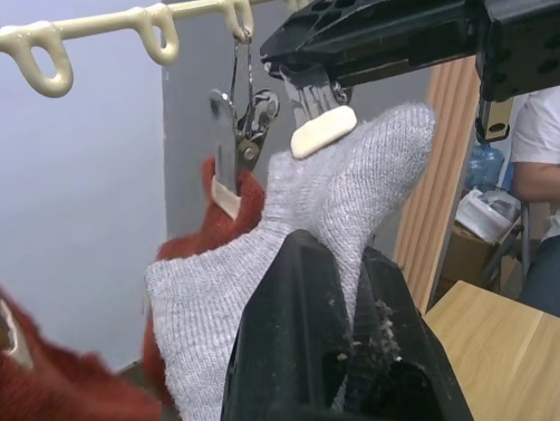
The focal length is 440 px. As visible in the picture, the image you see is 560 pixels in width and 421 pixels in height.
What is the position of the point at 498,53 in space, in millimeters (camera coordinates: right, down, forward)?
(63, -45, 127)

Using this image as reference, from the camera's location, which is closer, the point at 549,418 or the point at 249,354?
the point at 249,354

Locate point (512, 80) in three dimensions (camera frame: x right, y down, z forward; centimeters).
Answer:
(7.2, -4.0, 13.7)

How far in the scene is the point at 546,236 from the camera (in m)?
1.002

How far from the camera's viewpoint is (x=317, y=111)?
0.139m

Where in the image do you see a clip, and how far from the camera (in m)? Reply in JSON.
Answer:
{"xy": [321, 132], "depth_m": 0.130}

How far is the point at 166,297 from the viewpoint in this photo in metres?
0.117

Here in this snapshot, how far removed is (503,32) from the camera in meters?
0.121

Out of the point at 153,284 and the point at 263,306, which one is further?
the point at 153,284

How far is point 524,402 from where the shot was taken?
365 mm

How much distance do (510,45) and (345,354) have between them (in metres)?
0.108

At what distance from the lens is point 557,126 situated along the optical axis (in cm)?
95.4

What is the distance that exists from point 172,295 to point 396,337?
0.229 ft

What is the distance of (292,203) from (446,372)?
66 millimetres

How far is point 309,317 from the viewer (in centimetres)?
6.5

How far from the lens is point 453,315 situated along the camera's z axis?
18.67 inches

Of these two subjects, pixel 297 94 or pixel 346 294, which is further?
pixel 297 94

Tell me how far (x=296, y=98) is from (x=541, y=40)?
0.073 meters

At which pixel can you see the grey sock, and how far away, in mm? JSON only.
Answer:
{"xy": [319, 198], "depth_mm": 98}
